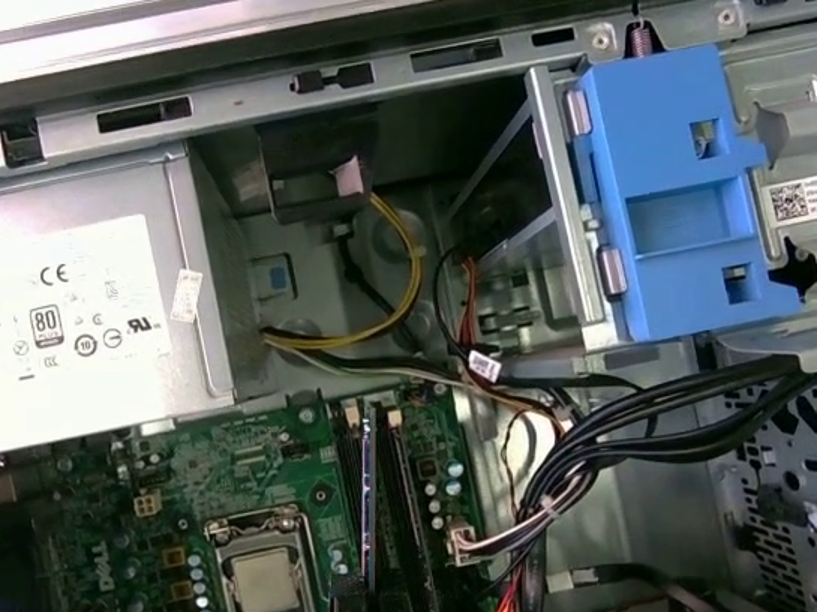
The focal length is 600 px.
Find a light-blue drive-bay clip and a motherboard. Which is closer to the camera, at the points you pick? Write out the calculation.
Light-blue drive-bay clip: pixel (667, 180), depth: about 16.8 cm
Motherboard: pixel (159, 512), depth: about 31.6 cm
Comparison: 16.8 < 31.6
Closer to the camera: light-blue drive-bay clip
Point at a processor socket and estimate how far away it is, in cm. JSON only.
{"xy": [266, 582], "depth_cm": 31.0}
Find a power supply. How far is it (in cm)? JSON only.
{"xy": [24, 321], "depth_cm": 17.7}
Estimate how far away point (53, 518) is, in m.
0.314
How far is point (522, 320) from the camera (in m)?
0.326
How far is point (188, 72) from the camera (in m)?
0.164
